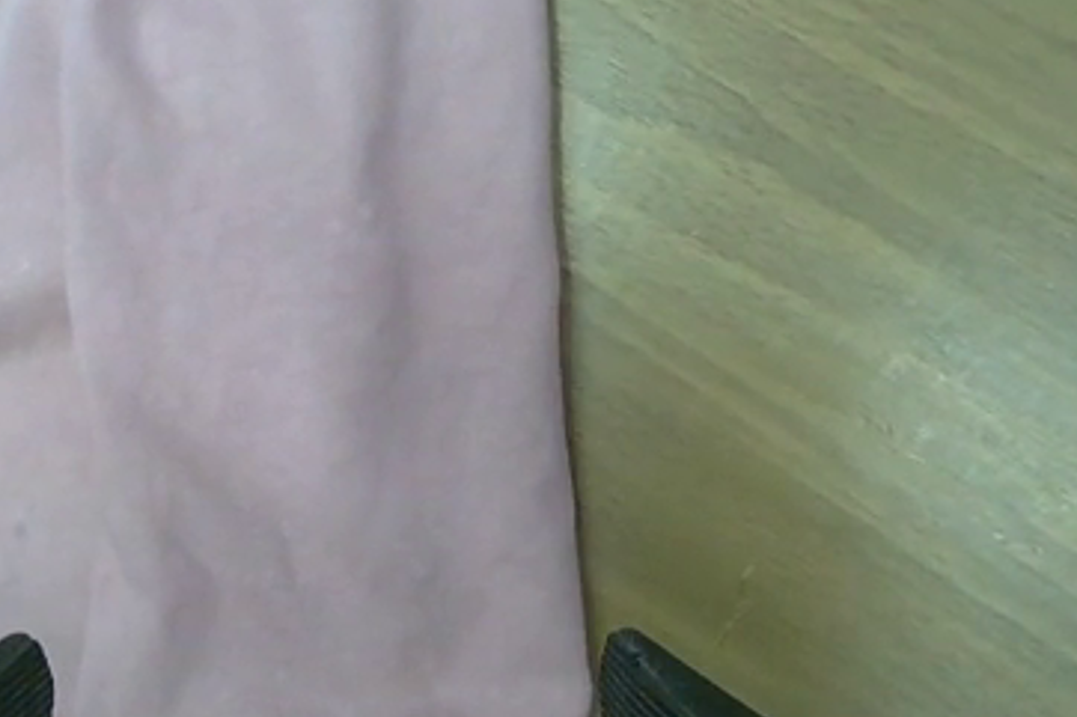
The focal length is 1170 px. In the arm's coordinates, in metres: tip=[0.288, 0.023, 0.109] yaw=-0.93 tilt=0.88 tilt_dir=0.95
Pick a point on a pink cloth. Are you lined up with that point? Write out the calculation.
Pink cloth: at (81, 209)
Where the gripper would land if lowered straight down: (495, 579)
Offset right in the image ≈ -0.093 m
Offset up in the image ≈ 0.081 m
Image right, in the arm's axes = (cos(yaw), sin(yaw)) = (cos(-0.93), sin(-0.93)) = (0.598, -0.802)
Image up, in the arm's axes = (-sin(yaw), cos(yaw)) = (0.802, 0.598)
Move = offset right · image right + offset up · image up = -0.093 · (0.598, -0.802) + 0.081 · (0.802, 0.598) = (0.009, 0.123) m
New position = tip + move = (0.288, 0.023) + (0.009, 0.123) = (0.297, 0.146) m
Length of the move = √(0.009² + 0.123²) = 0.123 m
Lined up (within 0.02 m)? 0.123 ≥ 0.02, so no
